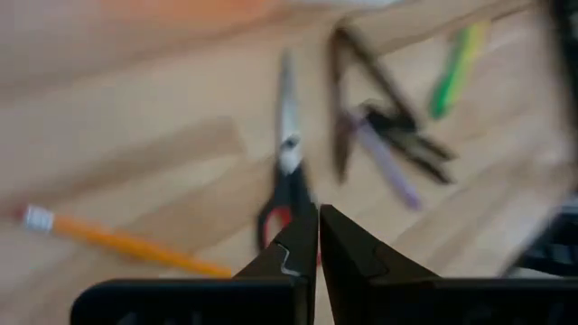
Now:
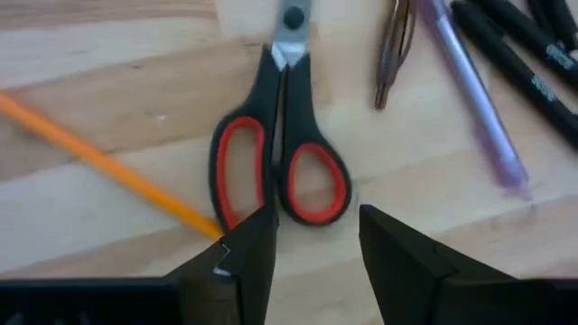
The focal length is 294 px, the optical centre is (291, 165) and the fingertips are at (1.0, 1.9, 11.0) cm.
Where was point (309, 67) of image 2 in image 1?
[301, 168]
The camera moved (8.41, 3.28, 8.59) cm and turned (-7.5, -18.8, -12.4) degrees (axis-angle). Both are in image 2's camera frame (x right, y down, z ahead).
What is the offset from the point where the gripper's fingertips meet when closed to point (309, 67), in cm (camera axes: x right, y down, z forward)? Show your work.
Match in image 1: (301, 168)
Lens distortion: small
With the camera's turn undone = (301, 168) rotated by (7.5, 18.8, 12.4) degrees = (406, 141)
Parallax in x = 406 − 309 = 97 px
Pixels from centre = 406 − 291 = 115 px
Depth = (focal length × move right − pixels from centre × move ahead) / parallax = (294 × 8.41 − 115 × 8.59) / 97 = (2472.54 − 987.85) / 97 = 1484.69 / 97 = 15.3 cm
Right of the camera = (x − centre x) × depth / focal length = (309 − 291) × 15.3 / 294 = 0.9 cm
Down from the camera = (y − centre y) × depth / focal length = (67 − 165) × 15.3 / 294 = -5.1 cm
Offset = (right, down, depth) − fingertips = (0.9, -5.1, 15.3) − (1.0, 1.9, 11.0) = (-0.1, -7.0, 4.3) cm
Is that point where the fingertips would close? no
